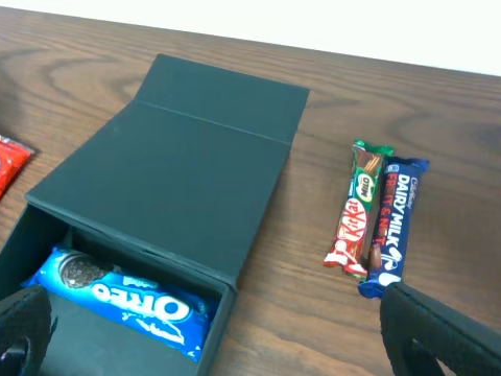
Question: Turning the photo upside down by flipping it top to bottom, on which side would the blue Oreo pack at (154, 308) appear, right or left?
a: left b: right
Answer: a

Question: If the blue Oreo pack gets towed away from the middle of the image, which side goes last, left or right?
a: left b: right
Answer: b

